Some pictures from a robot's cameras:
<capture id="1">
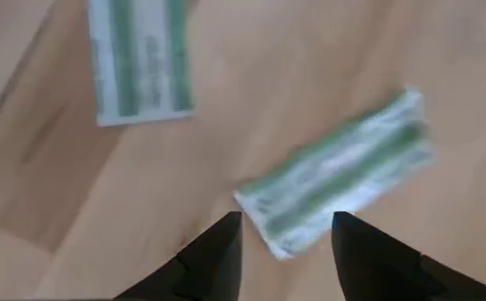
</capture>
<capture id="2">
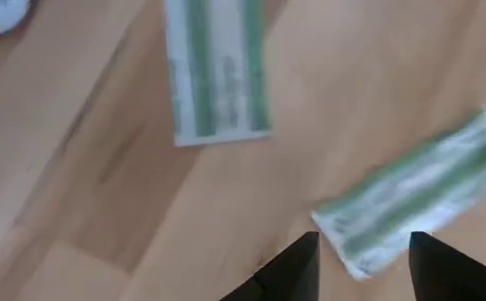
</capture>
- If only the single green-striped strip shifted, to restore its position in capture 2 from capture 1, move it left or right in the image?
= right
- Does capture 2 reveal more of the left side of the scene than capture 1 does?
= yes
